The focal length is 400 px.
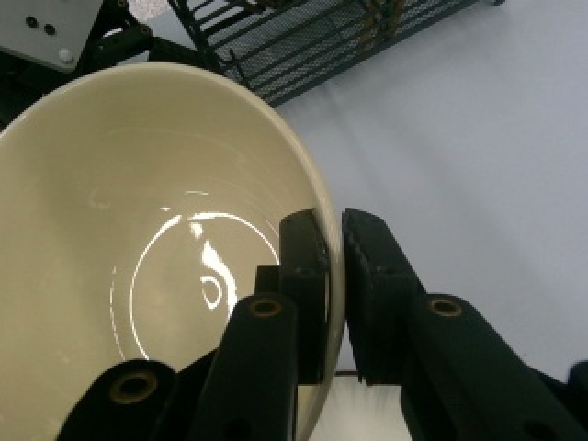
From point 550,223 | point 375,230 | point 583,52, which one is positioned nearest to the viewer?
point 375,230

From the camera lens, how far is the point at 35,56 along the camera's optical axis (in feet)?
0.588

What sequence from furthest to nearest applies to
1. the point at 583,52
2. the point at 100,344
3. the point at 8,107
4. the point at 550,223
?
the point at 583,52
the point at 550,223
the point at 8,107
the point at 100,344

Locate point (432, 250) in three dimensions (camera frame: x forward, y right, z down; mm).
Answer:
(236, 82, 18)

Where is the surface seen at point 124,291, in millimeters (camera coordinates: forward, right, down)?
(167, -71, 30)

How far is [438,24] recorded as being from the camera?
0.926ft

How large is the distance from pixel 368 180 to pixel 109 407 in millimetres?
222

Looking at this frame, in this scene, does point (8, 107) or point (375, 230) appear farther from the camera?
point (8, 107)

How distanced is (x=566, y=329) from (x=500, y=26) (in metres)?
0.201

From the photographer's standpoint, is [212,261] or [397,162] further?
[397,162]

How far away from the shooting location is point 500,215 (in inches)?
9.27

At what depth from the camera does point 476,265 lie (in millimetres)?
230

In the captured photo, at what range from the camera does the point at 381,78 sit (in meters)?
0.277

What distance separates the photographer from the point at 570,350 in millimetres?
209

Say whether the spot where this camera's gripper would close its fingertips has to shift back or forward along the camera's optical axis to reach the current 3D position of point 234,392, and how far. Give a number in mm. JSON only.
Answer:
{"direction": "back", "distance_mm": 59}

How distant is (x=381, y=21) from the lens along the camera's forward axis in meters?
0.244

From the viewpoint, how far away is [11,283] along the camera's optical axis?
0.458 feet

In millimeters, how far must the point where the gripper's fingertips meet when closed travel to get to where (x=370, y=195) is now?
148

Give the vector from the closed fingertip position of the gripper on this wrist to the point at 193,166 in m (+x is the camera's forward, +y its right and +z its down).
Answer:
(0.035, -0.045, -0.026)

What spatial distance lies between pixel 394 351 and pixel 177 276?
11.3 centimetres

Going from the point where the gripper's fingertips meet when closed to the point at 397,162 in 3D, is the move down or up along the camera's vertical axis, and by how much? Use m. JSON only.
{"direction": "up", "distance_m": 0.043}

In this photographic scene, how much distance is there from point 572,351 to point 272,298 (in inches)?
8.24

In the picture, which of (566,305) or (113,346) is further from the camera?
(566,305)

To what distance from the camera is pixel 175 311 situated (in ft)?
0.540

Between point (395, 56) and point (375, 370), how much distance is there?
0.257 m

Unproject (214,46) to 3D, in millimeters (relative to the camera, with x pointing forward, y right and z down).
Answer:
(266, -54, -116)

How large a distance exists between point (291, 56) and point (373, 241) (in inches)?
9.02
